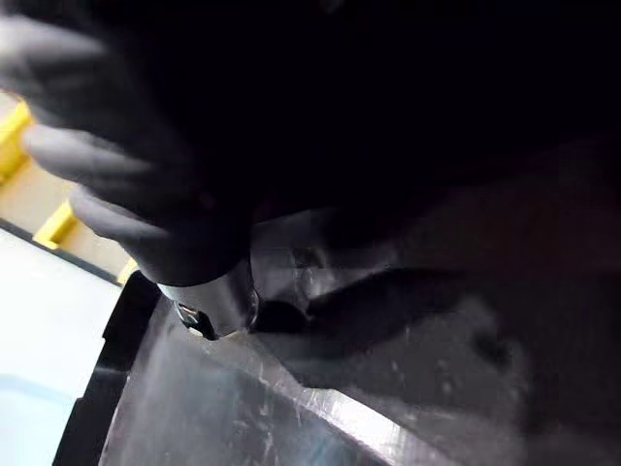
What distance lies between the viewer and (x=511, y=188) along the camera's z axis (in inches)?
2.61

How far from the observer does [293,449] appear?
8.1 cm

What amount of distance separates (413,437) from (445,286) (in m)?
0.032

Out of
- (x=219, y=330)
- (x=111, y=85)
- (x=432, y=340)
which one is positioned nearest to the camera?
(x=111, y=85)

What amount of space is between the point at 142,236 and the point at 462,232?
0.071 m

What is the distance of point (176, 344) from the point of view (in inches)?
6.10

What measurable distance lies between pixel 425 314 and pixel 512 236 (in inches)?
0.97

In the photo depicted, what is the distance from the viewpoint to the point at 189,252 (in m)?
0.066

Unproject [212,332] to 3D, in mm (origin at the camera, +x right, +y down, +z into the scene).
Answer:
(-28, 28, 92)

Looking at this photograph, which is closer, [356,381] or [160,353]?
[356,381]

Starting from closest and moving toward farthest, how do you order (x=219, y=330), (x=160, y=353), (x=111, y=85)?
(x=111, y=85) → (x=219, y=330) → (x=160, y=353)

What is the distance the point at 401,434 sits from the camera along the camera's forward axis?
0.062 meters

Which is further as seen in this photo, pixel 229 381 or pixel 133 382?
pixel 133 382

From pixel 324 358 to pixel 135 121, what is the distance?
0.071 meters

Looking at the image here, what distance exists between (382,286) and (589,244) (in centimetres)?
4.2

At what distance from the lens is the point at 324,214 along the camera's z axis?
10.3 centimetres

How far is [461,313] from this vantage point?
0.064m

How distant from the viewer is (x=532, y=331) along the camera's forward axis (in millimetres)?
54

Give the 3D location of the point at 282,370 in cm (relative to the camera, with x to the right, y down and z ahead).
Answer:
(-0.7, 4.0, 9.3)

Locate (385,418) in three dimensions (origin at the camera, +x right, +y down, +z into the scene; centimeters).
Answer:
(1.8, 3.9, 6.6)

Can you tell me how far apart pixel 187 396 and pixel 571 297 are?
0.136 meters

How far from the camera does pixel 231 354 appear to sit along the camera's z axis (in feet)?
0.381
